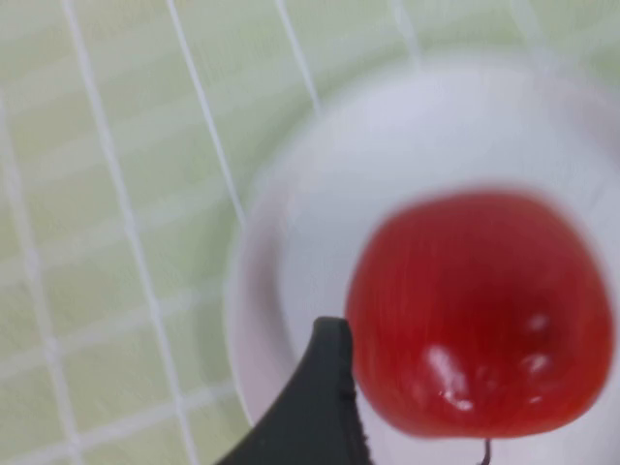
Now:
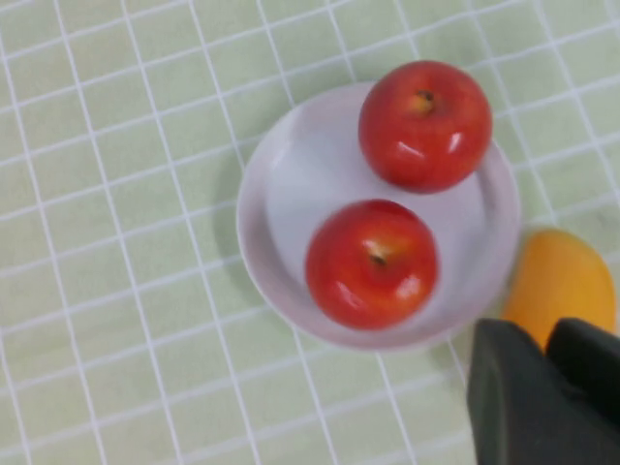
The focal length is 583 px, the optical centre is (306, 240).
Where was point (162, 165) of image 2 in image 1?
[116, 243]
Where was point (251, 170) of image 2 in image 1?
[250, 245]
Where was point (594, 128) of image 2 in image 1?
out of view
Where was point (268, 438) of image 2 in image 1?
out of view
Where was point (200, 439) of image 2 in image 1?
out of view
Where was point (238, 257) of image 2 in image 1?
[234, 392]
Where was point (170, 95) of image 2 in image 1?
[131, 136]
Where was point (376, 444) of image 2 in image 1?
out of view
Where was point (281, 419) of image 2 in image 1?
out of view
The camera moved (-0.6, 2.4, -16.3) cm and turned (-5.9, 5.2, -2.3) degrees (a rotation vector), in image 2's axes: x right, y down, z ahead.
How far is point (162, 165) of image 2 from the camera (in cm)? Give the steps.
In image 1: (116, 243)
Lens distortion: small
With the camera's turn undone = (116, 243) rotated by (5.9, -5.2, 2.3) degrees = (55, 173)
Disparity in x = 55 - 162 = -107 px
Pixels from centre = 55 - 306 = -251 px
Depth = (focal length * move right - pixels from centre * move ahead) / disparity = (583 * (-0.6) - (-251) * (-16.3)) / (-107) = (-349.8 - 4091.3) / (-107) = -4441.1 / (-107) = 41.5 cm
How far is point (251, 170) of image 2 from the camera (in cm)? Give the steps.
In image 1: (250, 245)
Lens distortion: small
With the camera's turn undone = (250, 245) rotated by (5.9, -5.2, 2.3) degrees = (197, 181)
Disparity in x = 197 - 251 = -54 px
Pixels from centre = 197 - 306 = -109 px
Depth = (focal length * move right - pixels from centre * move ahead) / disparity = (583 * (-0.6) - (-109) * (-16.3)) / (-54) = (-349.8 - 1776.7) / (-54) = -2126.5 / (-54) = 39.4 cm
